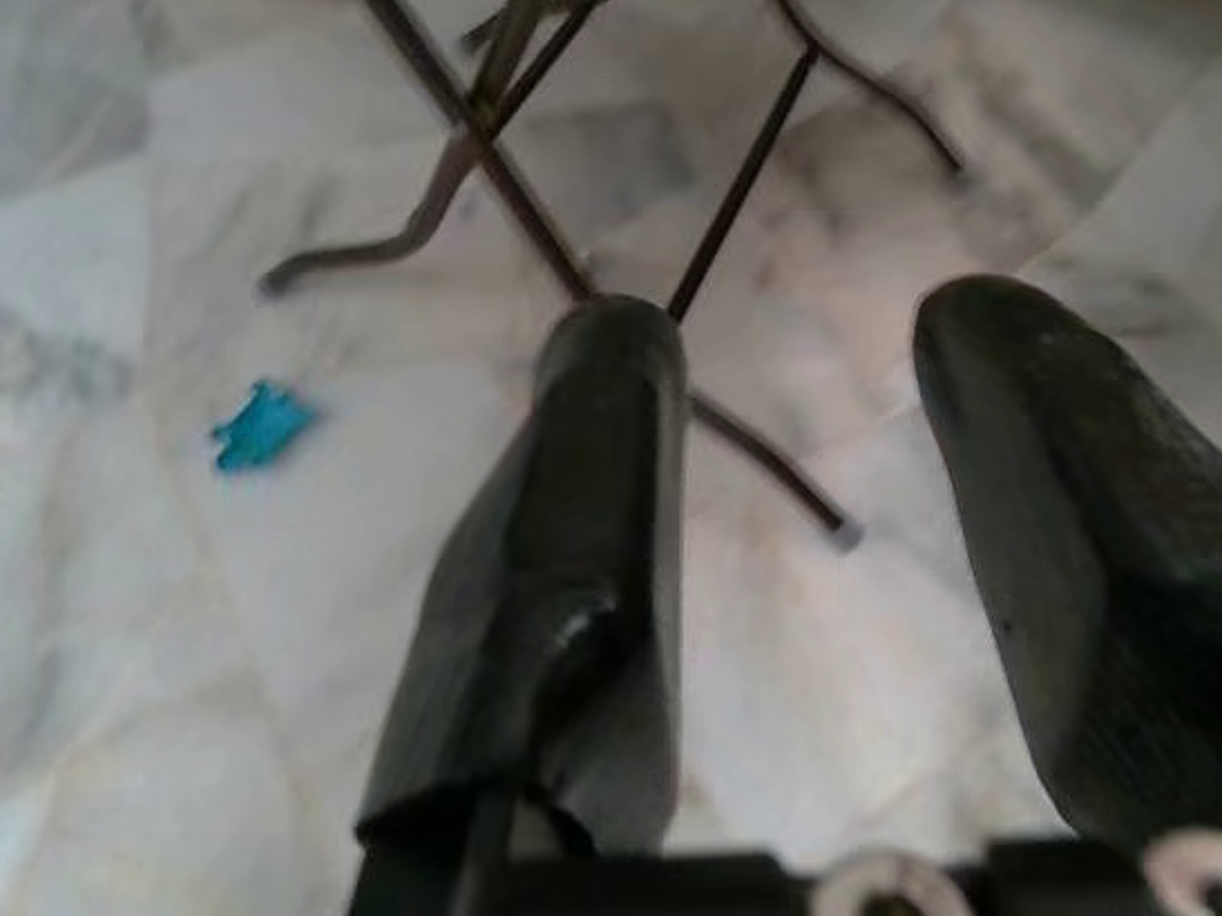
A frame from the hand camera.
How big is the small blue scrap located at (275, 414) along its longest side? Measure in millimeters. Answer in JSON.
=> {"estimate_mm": 88}
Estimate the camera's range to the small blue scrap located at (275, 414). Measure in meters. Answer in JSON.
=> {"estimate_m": 0.804}
